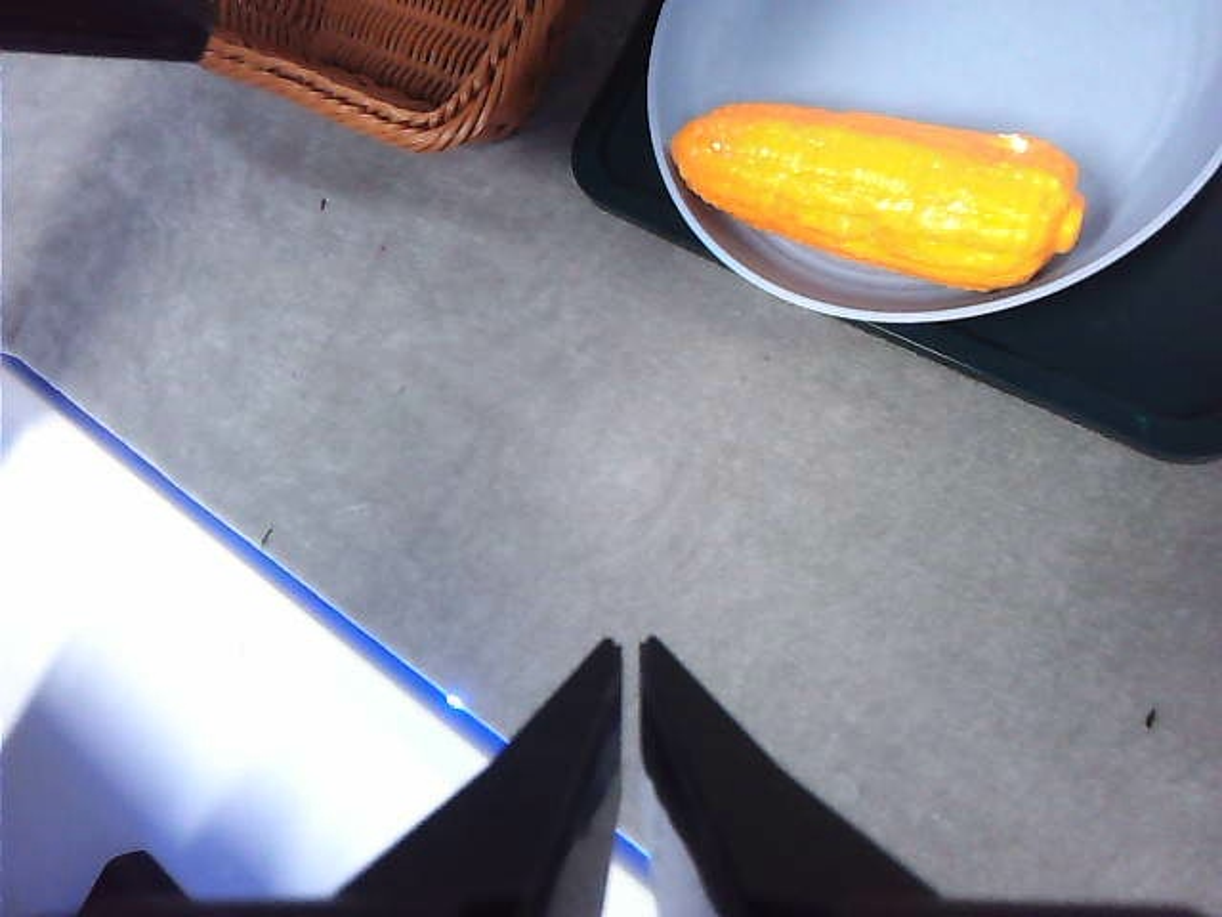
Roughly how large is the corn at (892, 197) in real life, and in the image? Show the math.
True size ≈ 13.1 cm
Edges: (679, 168), (1080, 223)
Size in pixels = √((1080 - 679)² + (223 - 168)²) = 405 px
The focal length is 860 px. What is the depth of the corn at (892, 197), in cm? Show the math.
Depth = focal length × true size / size in pixels = 860 × 13.1 / 405 = 27.8 cm
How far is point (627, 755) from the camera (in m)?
0.11
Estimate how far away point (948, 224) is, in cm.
26.0
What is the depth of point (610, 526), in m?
0.33
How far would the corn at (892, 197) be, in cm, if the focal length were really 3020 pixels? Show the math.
Depth = focal length × true size / size in pixels = 3020 × 13.1 / 405 = 97.7 cm
